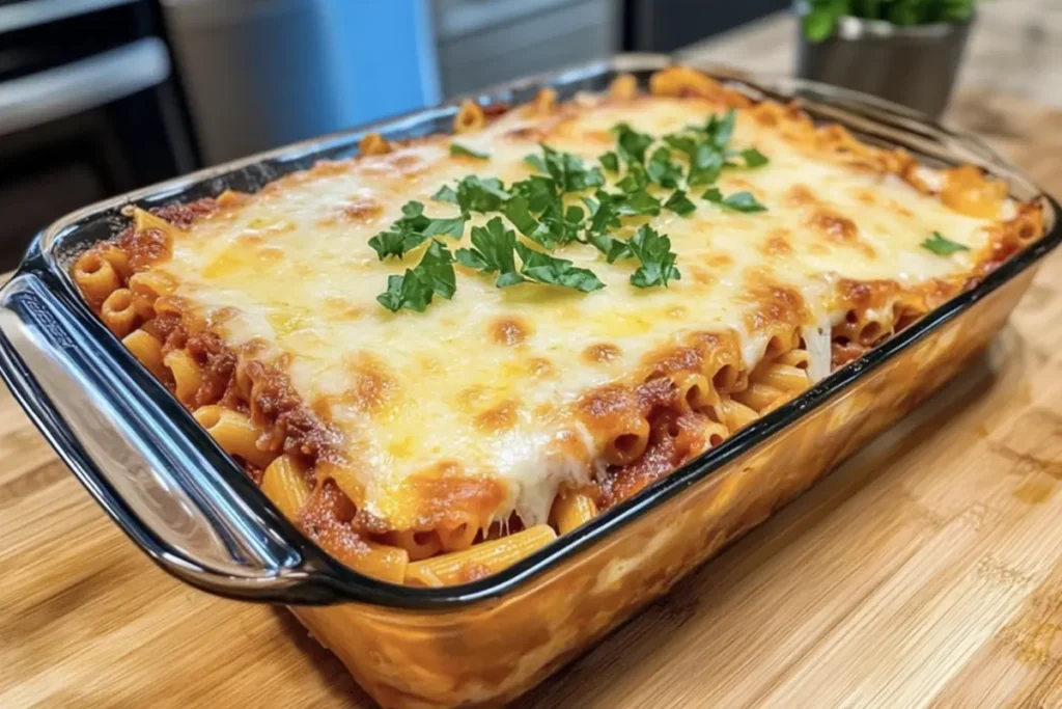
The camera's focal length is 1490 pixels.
* **length of the gray plant pot located at [890, 61]:** 7.8 cm
* **depth to the green herb leaf located at [413, 232]:** 48.7 cm
